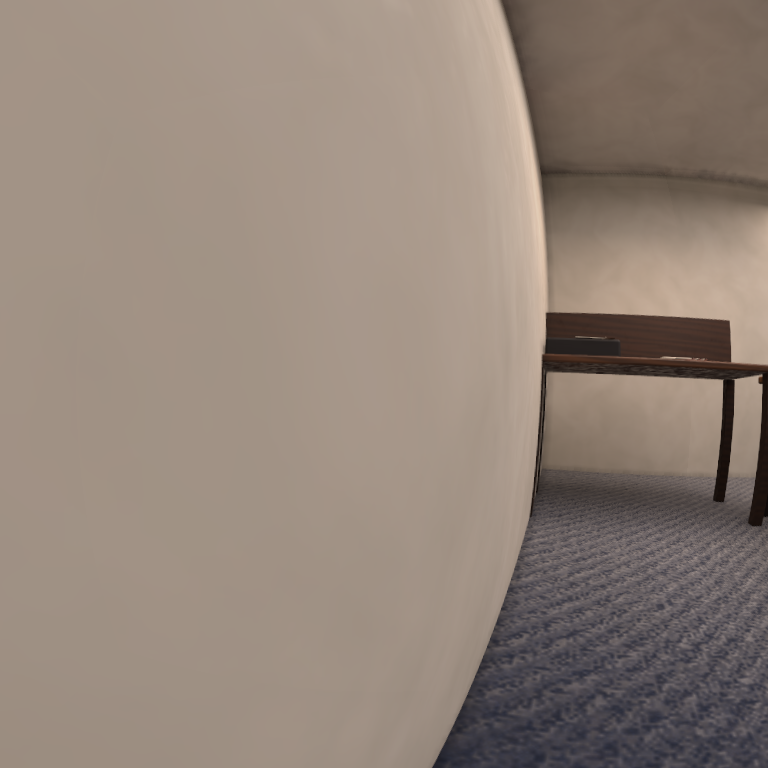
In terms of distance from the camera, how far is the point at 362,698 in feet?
0.51

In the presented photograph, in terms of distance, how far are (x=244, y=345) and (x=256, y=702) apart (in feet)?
0.36

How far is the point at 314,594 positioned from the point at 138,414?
0.295 ft

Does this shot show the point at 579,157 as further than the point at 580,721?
Yes

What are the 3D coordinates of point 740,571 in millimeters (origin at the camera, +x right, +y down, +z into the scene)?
(1180, 621, 804)

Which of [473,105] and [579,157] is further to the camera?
[579,157]

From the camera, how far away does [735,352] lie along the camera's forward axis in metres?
2.26

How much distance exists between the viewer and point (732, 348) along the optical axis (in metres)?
2.28

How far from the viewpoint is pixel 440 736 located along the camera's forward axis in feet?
1.22

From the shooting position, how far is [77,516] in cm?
5.2

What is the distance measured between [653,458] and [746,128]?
2.72 metres

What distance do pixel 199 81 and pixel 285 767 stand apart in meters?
0.22

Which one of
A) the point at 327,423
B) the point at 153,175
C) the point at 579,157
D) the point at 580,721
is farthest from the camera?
the point at 579,157

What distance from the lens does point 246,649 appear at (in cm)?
8.9

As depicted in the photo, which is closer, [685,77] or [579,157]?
[685,77]

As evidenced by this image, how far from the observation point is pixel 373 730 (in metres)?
0.17

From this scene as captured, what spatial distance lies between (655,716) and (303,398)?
78.9cm

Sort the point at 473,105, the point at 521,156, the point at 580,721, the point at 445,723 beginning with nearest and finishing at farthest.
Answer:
the point at 473,105, the point at 445,723, the point at 580,721, the point at 521,156

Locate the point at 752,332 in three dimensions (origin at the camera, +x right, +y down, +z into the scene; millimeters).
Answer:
(3027, -423, 2187)

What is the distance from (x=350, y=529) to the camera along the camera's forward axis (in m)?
0.14

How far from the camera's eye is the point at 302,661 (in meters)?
0.11

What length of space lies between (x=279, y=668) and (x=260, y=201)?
0.14m

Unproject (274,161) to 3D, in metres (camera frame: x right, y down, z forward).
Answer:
(-0.030, -0.062, 0.094)
